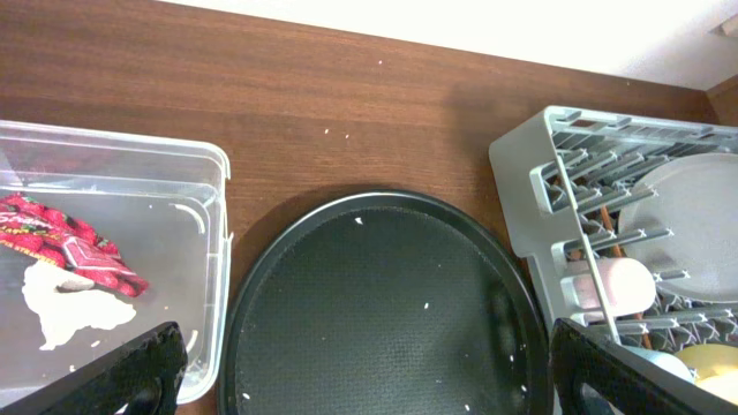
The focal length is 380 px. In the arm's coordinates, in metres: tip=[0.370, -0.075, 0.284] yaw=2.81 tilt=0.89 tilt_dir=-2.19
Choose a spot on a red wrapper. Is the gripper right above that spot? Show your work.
Red wrapper: at (69, 242)
Where the gripper would land: (265, 354)
Gap right in the image ≈ -0.168 m
Gap up in the image ≈ 0.082 m
Image right, in the arm's axes = (cos(yaw), sin(yaw)) = (cos(2.81), sin(2.81)) = (-0.946, 0.326)
Image up, in the arm's axes = (-sin(yaw), cos(yaw)) = (-0.326, -0.946)
Move = gap right × image right + gap up × image up = -0.168 × (-0.946, 0.326) + 0.082 × (-0.326, -0.946) = (0.132, -0.132) m
Target = tip + move = (0.370, -0.075) + (0.132, -0.132) = (0.502, -0.207) m
Length of the move = √(0.132² + (-0.132)²) = 0.187 m
Lined up (within 0.02 m)? 0.187 ≥ 0.02, so no
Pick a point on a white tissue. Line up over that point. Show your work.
White tissue: at (69, 306)
Where the gripper would land: (265, 354)
Gap right in the image ≈ -0.155 m
Gap up in the image ≈ 0.032 m
Image right, in the arm's axes = (cos(yaw), sin(yaw)) = (cos(2.81), sin(2.81)) = (-0.946, 0.326)
Image up, in the arm's axes = (-sin(yaw), cos(yaw)) = (-0.326, -0.946)
Move = gap right × image right + gap up × image up = -0.155 × (-0.946, 0.326) + 0.032 × (-0.326, -0.946) = (0.136, -0.081) m
Target = tip + move = (0.370, -0.075) + (0.136, -0.081) = (0.506, -0.156) m
Length of the move = √(0.136² + (-0.081)²) = 0.158 m
Already lined up (within 0.02 m)? 0.158 ≥ 0.02, so no
